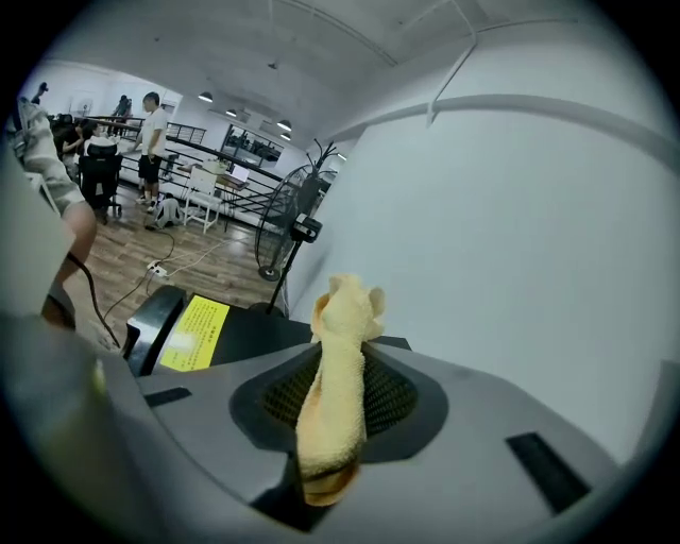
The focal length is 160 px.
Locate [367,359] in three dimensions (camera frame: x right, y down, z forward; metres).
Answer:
(0.015, 0.059, 0.093)

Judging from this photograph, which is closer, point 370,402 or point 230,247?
point 370,402

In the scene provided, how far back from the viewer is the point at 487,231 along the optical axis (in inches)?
15.52

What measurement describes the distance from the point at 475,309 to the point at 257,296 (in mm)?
1790

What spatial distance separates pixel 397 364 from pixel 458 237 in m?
0.56

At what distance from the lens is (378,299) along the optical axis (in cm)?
11.1

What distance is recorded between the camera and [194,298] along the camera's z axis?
13.5cm

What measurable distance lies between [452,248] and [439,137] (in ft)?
2.09

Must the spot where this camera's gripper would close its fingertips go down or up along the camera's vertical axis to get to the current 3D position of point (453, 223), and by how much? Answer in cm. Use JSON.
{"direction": "up", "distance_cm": 20.7}

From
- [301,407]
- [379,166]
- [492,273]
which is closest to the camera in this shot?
[301,407]

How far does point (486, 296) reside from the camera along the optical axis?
35.8cm

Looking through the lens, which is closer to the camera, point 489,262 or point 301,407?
point 301,407

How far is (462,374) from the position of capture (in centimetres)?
5.6

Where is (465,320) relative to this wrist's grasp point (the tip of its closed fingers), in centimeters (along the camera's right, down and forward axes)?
(36.0, 10.2, 27.9)

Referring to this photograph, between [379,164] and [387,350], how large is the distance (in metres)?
1.26

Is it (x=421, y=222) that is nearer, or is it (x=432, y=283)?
(x=432, y=283)

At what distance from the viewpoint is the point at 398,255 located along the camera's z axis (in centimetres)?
67.1

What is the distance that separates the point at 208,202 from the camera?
1698mm

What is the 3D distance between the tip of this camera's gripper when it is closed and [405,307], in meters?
0.53

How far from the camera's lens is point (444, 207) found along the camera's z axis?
54.1 cm

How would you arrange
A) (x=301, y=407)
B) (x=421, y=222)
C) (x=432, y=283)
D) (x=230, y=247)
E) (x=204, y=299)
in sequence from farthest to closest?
(x=230, y=247) → (x=421, y=222) → (x=432, y=283) → (x=204, y=299) → (x=301, y=407)

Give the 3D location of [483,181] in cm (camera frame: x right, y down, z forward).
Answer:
(49.9, -30.5, 42.0)

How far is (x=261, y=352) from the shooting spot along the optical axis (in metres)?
0.14

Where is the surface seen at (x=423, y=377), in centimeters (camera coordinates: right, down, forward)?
(3.6, 5.1, 6.0)

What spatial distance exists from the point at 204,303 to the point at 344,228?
3.545 ft

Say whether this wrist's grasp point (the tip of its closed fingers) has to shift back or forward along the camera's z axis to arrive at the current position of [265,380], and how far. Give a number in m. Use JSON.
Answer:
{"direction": "back", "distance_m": 0.052}

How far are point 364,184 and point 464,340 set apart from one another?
1.14 m
